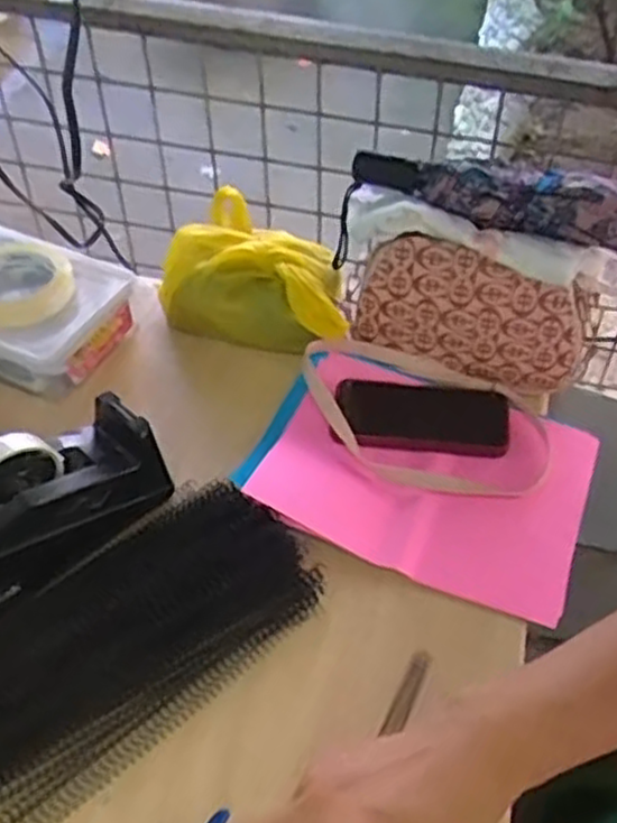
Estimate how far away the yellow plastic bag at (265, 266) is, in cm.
84.2
